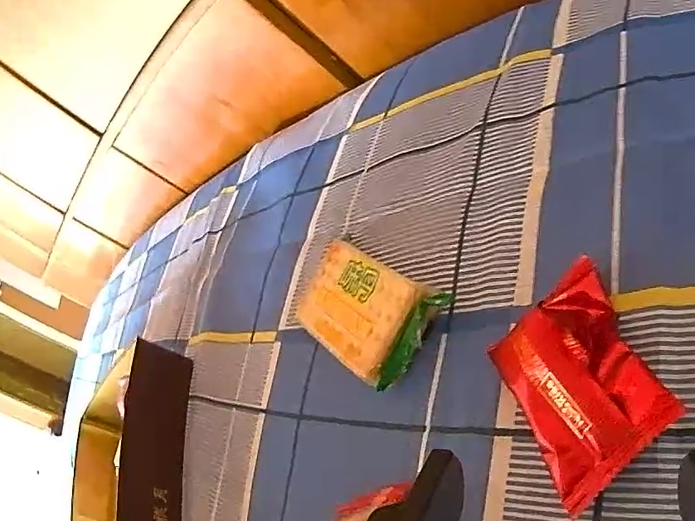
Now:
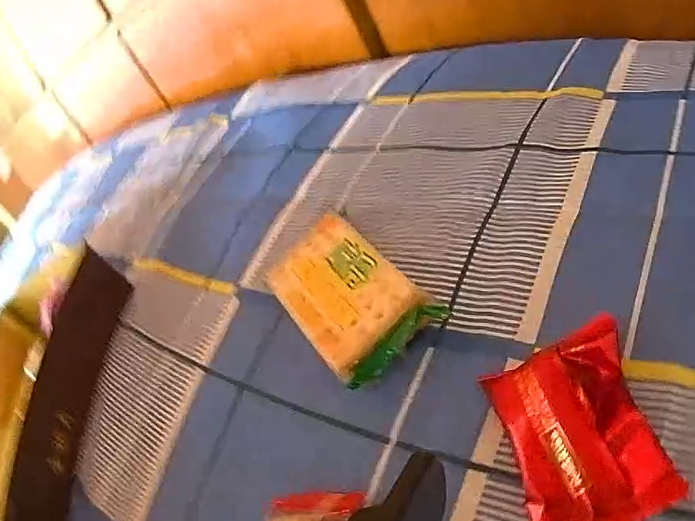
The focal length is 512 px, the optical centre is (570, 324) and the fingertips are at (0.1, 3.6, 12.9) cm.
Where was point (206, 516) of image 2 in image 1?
out of view
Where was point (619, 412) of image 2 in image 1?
[609, 348]
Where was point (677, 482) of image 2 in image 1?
[672, 403]
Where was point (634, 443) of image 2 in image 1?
[624, 375]
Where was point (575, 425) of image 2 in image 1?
[567, 371]
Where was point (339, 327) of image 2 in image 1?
[359, 339]
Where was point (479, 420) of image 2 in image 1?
[496, 388]
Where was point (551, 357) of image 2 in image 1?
[535, 312]
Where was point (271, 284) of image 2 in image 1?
[301, 320]
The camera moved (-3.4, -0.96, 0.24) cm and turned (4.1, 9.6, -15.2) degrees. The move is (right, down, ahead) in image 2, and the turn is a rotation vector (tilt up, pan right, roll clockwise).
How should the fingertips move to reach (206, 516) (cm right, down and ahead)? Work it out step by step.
Same point in image 1: out of view, so can't triangulate
Depth by eye ≈ 17.6 cm
Right of the camera ≈ -16.5 cm
Down from the camera ≈ 8.7 cm
Offset = (right, down, depth) − fingertips = (-16.5, 8.7, 17.6) − (0.1, 3.6, 12.9) = (-16.6, 5.1, 4.7) cm
Between the fingers? no
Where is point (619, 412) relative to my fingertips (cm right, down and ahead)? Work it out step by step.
Same point in image 1: (609, 348)
Lens distortion: small
With the camera's turn undone = (609, 348) rotated by (-4.1, -9.6, 15.2) degrees = (511, 383)
Shift in x = 511 − 619 = -108 px
Pixels from centre = 511 − 570 = -59 px
Depth = (focal length × move right − pixels from centre × move ahead) ÷ shift = (512 × (-3.4) − (-59) × 0.24) ÷ (-108) = (-1740.8 − (-14.16)) ÷ (-108) = -1726.64 ÷ (-108) = 16.0 cm
Right of the camera = (x − centre x) × depth ÷ focal length = (619 − 570) × 16.0 ÷ 512 = 1.5 cm
Down from the camera = (y − centre y) × depth ÷ focal length = (412 − 324) × 16.0 ÷ 512 = 2.8 cm
Offset = (right, down, depth) − fingertips = (1.5, 2.8, 16.0) − (0.1, 3.6, 12.9) = (1.4, -0.8, 3.1) cm
Between the fingers? no
